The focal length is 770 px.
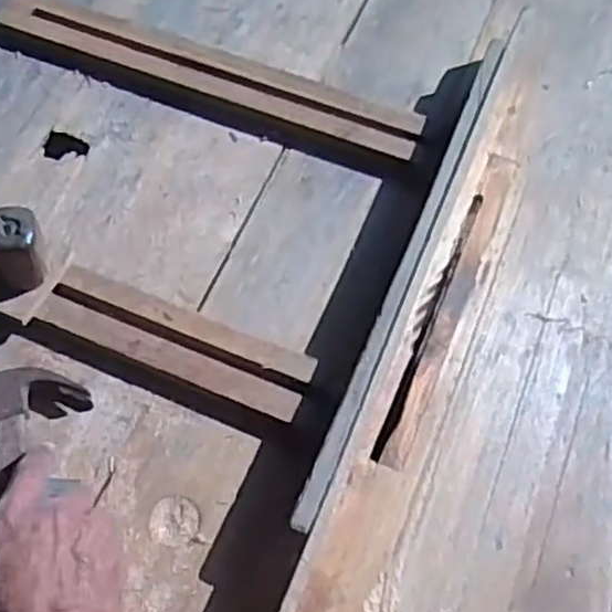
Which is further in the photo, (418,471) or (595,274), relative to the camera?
(595,274)

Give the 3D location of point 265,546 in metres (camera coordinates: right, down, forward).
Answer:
(-0.028, 0.164, 0.516)

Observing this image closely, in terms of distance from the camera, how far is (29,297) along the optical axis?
57.0 centimetres

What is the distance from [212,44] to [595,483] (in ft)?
1.75

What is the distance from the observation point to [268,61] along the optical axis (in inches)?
30.71

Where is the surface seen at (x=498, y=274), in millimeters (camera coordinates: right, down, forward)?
(161, -26, 662)

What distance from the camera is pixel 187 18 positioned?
79.8 centimetres

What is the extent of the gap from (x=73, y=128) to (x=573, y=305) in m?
0.47

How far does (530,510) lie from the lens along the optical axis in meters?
0.56

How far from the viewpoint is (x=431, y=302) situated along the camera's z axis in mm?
641

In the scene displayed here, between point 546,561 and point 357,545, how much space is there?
0.13m

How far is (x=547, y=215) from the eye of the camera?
70.1 centimetres

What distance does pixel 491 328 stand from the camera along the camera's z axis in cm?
63.3

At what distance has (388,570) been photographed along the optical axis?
0.52 metres

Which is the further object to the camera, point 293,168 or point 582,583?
point 293,168

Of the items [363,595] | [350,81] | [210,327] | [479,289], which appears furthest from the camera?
[350,81]

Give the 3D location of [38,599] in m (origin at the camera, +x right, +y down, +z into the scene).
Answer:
(-0.141, 0.155, 0.389)

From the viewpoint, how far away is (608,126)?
0.77m

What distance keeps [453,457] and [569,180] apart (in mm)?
301

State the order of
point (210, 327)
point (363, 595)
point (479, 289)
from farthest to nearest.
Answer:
point (479, 289), point (210, 327), point (363, 595)

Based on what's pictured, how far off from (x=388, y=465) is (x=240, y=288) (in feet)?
0.61

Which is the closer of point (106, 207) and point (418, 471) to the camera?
point (418, 471)

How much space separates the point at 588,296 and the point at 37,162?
19.37 inches
